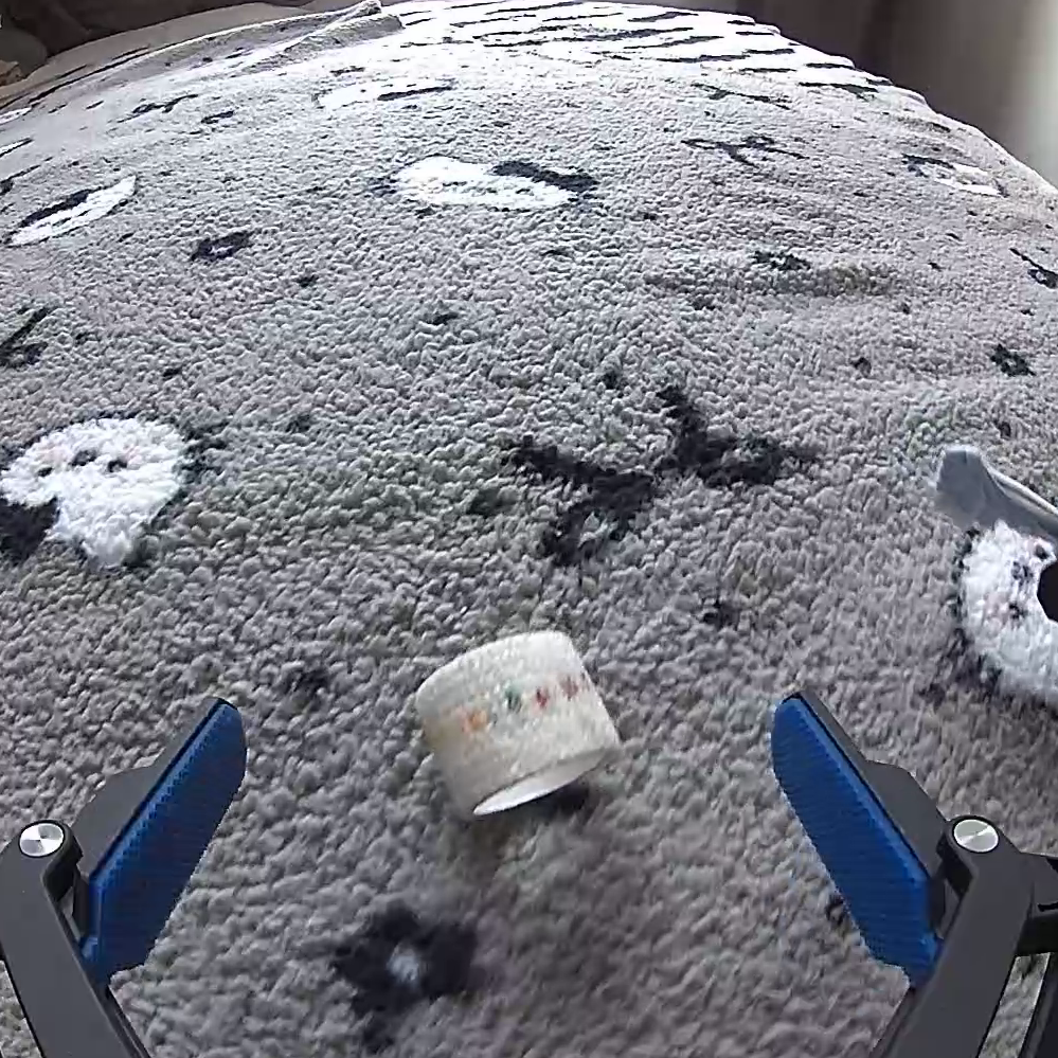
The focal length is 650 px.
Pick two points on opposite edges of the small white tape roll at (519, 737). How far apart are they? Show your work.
True size ≈ 3.3 cm
Edges: (432, 759), (593, 682)
Apparent size = sqrt((593 - 432)^2 + (759 - 682)^2) = 178 px
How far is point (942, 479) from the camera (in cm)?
14.6
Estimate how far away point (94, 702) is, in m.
0.135
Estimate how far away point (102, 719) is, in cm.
13.2
